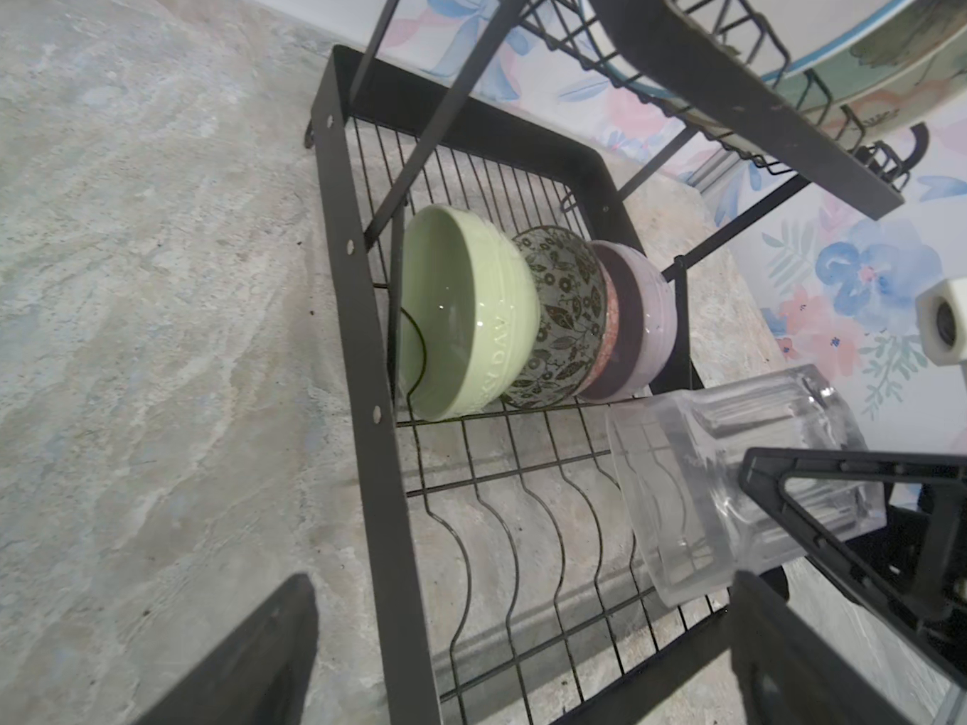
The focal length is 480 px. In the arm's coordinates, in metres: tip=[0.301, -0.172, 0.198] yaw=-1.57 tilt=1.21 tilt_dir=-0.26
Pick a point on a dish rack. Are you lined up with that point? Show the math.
Dish rack: at (531, 637)
Spot straight below the gripper: (288, 672)
Error right in the image ≈ 0.134 m
Error up in the image ≈ 0.020 m
Image right, in the arm's axes = (cos(yaw), sin(yaw)) = (cos(-1.57), sin(-1.57)) = (0.001, -1.000)
Image up, in the arm's axes = (-sin(yaw), cos(yaw)) = (1.000, 0.001)
Move = error right × image right + error up × image up = 0.134 × (0.001, -1.000) + 0.020 × (1.000, 0.001) = (0.020, -0.134) m
Target = tip + move = (0.301, -0.172) + (0.020, -0.134) = (0.321, -0.306) m
Distance to move = √(0.020² + (-0.134)²) = 0.135 m
Lined up (within 0.02 m)? 0.135 ≥ 0.02, so no
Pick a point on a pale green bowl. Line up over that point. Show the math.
Pale green bowl: at (470, 299)
Spot straight below the gripper: (288, 672)
Error right in the image ≈ 0.020 m
Error up in the image ≈ 0.134 m
Image right, in the arm's axes = (cos(yaw), sin(yaw)) = (cos(-1.57), sin(-1.57)) = (0.001, -1.000)
Image up, in the arm's axes = (-sin(yaw), cos(yaw)) = (1.000, 0.001)
Move = error right × image right + error up × image up = 0.020 × (0.001, -1.000) + 0.134 × (1.000, 0.001) = (0.134, -0.020) m
Target = tip + move = (0.301, -0.172) + (0.134, -0.020) = (0.435, -0.192) m
Distance to move = √(0.134² + (-0.020)²) = 0.135 m
Lined up already (within 0.02 m)? 0.135 ≥ 0.02, so no
